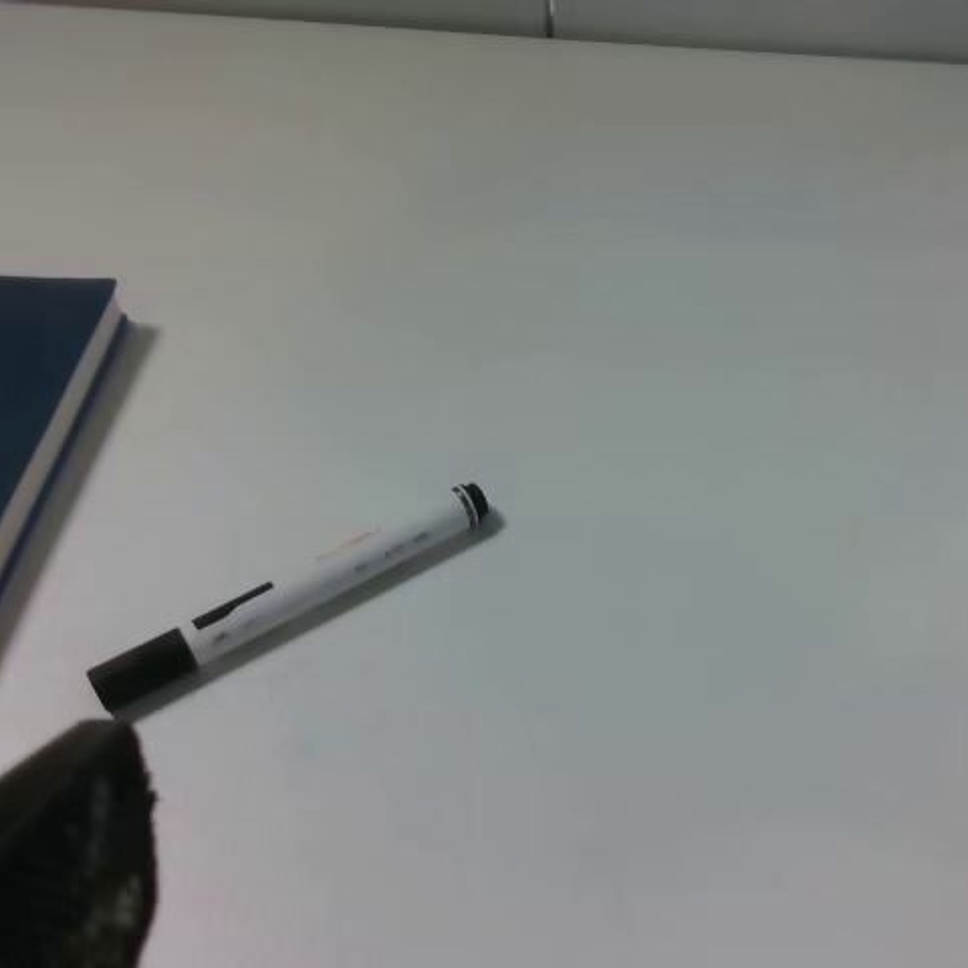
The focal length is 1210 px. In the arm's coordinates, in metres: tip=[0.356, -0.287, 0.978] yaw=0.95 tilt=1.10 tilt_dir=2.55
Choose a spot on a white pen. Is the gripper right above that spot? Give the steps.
White pen: pixel (182, 650)
Where the gripper would land: below the image
Error right in the image: about -0.147 m
Error up in the image: about 0.168 m
Image right, in the arm's axes = (cos(yaw), sin(yaw)) = (cos(0.95), sin(0.95)) = (0.582, 0.813)
Image up, in the arm's axes = (-sin(yaw), cos(yaw)) = (-0.813, 0.582)
Move = error right * image right + error up * image up = -0.147 * (0.582, 0.813) + 0.168 * (-0.813, 0.582) = (-0.222, -0.022) m
Target = tip + move = (0.356, -0.287) + (-0.222, -0.022) = (0.134, -0.309) m
Distance to move = sqrt((-0.222)^2 + (-0.022)^2) = 0.223 m
Lined up (within 0.02 m)? 0.223 >= 0.02, so no
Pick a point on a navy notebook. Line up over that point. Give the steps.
Navy notebook: pixel (21, 343)
Where the gripper would land: below the image
Error right in the image: about -0.230 m
Error up in the image: about 0.300 m
Image right, in the arm's axes = (cos(yaw), sin(yaw)) = (cos(0.95), sin(0.95)) = (0.582, 0.813)
Image up, in the arm's axes = (-sin(yaw), cos(yaw)) = (-0.813, 0.582)
Move = error right * image right + error up * image up = -0.230 * (0.582, 0.813) + 0.300 * (-0.813, 0.582) = (-0.378, -0.012) m
Target = tip + move = (0.356, -0.287) + (-0.378, -0.012) = (-0.022, -0.299) m
Distance to move = sqrt((-0.378)^2 + (-0.012)^2) = 0.378 m
Lined up before the move (within 0.02 m)? 0.378 >= 0.02, so no
